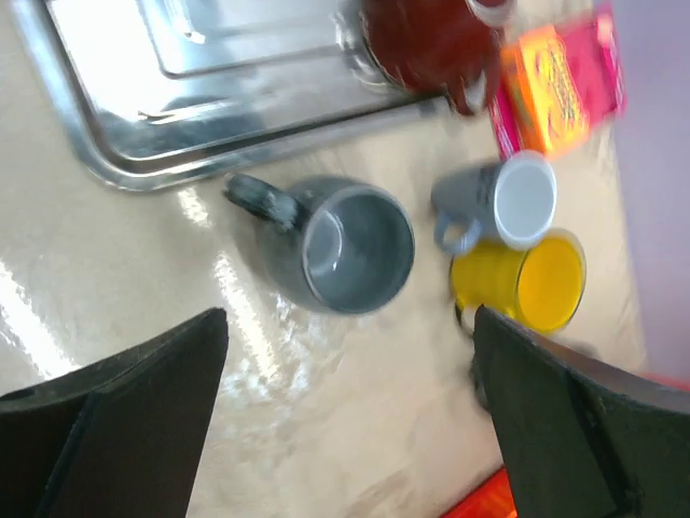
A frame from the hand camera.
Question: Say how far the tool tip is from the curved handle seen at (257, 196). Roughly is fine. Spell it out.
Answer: five inches

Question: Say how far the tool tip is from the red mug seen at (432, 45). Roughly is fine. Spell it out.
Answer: ten inches

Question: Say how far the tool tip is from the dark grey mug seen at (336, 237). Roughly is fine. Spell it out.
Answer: eight inches

